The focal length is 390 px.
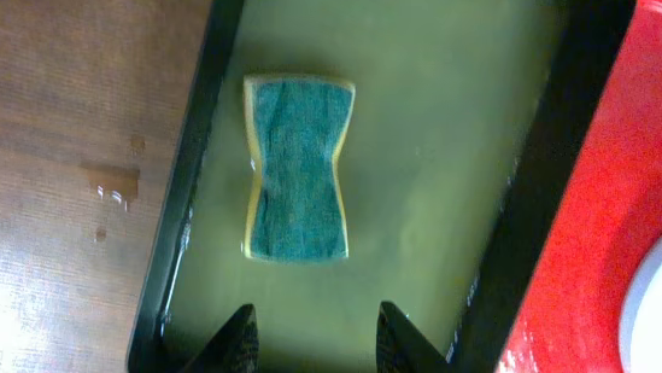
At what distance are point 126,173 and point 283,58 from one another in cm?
10.5

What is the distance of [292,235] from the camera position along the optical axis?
195 mm

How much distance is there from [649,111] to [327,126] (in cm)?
20.4

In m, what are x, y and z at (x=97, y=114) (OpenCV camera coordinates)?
(-0.123, -0.038, 0.202)

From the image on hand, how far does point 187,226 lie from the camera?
211 millimetres

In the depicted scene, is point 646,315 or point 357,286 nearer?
point 357,286

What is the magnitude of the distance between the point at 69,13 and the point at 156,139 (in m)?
0.075

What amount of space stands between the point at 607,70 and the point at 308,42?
14.9 cm

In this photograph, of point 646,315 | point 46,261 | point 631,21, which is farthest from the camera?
point 646,315

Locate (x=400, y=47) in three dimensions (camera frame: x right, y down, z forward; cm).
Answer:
(3.8, -7.5, 21.3)

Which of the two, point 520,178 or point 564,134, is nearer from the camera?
point 564,134

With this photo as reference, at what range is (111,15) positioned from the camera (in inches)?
7.70

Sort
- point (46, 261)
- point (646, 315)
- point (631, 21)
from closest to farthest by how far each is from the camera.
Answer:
point (631, 21)
point (46, 261)
point (646, 315)

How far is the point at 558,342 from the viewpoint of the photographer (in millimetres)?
262

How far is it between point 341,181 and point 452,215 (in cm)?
7.0

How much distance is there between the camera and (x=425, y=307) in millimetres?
241

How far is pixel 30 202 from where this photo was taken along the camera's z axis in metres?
0.204

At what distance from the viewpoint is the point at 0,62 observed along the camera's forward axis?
192 millimetres

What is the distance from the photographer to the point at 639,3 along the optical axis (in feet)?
0.744

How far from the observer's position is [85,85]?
199 millimetres

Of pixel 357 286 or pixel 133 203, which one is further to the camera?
pixel 357 286

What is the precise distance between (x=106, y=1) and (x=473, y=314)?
267 millimetres

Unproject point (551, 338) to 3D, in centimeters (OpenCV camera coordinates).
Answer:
(14.6, 10.0, 26.0)
